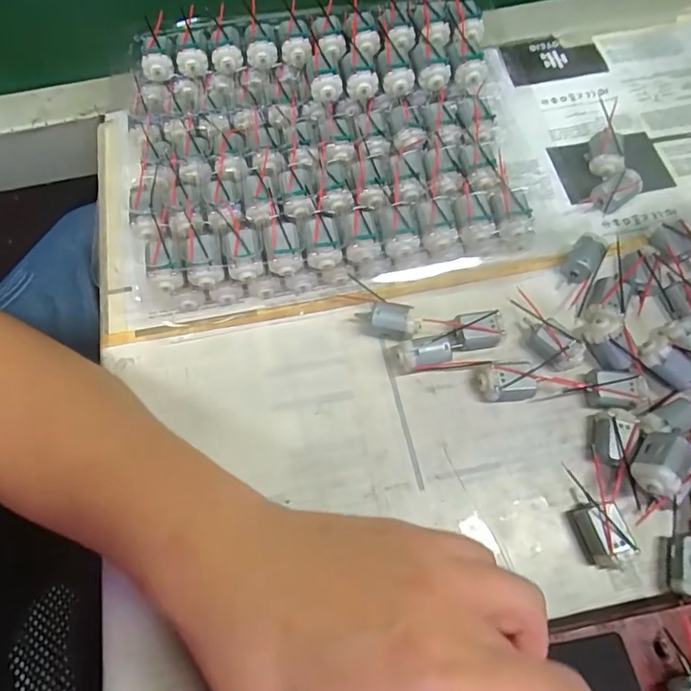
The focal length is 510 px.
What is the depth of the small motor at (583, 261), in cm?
30.1
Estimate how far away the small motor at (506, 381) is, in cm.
27.3
